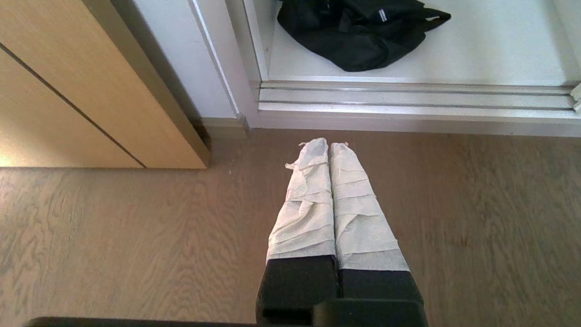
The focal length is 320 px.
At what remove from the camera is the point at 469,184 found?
733mm

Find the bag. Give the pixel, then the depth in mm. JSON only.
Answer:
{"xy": [357, 25], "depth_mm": 744}

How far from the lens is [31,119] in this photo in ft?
1.89

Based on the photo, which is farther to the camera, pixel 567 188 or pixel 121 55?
pixel 567 188

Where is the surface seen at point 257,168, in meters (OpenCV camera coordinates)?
(-0.081, 0.014, 0.790)

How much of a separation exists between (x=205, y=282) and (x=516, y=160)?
0.79 m

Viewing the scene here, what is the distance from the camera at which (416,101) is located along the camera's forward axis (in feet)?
2.47

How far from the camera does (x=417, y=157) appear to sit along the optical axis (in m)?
0.77

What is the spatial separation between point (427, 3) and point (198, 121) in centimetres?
71.1

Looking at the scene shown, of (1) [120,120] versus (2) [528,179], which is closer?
(1) [120,120]

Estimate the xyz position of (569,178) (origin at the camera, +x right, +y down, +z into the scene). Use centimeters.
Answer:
(66.2, 3.5, 72.4)

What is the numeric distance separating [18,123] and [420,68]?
0.88m

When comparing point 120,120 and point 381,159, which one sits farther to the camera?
point 381,159

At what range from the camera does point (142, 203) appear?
776 mm

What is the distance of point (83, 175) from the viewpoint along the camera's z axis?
2.692 feet

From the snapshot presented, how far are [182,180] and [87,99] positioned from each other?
1.057ft

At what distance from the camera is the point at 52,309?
68.9 centimetres

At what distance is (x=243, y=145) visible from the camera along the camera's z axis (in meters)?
0.82
